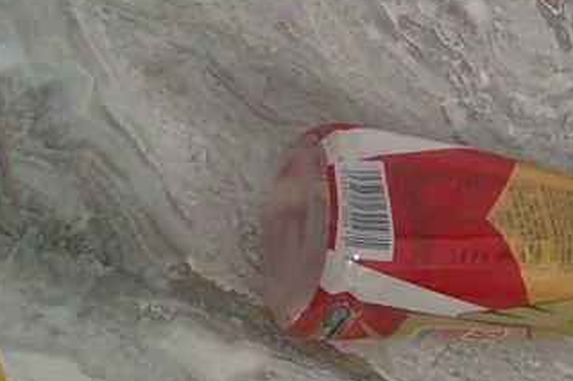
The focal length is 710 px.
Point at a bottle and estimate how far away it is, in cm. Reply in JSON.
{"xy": [477, 254], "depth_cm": 22.4}
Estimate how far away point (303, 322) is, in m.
0.226
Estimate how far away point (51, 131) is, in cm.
25.9
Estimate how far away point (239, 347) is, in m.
0.245
